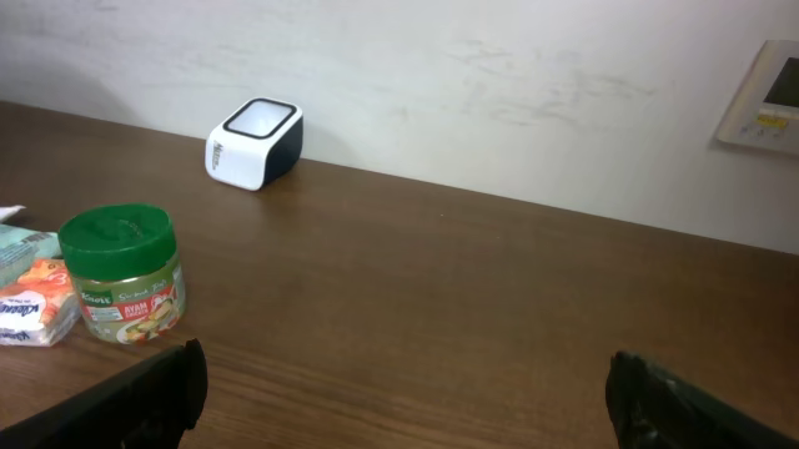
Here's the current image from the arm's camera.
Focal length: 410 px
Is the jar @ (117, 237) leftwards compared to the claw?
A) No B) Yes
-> B) Yes
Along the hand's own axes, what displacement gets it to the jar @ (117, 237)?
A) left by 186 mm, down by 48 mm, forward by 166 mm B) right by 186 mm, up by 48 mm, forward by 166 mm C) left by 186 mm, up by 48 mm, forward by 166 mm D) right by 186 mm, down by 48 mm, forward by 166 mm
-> A) left by 186 mm, down by 48 mm, forward by 166 mm
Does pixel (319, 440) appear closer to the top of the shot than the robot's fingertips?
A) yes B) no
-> B) no
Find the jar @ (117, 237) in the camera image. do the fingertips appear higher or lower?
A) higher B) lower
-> B) lower
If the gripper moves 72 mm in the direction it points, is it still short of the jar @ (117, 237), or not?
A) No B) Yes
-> B) Yes
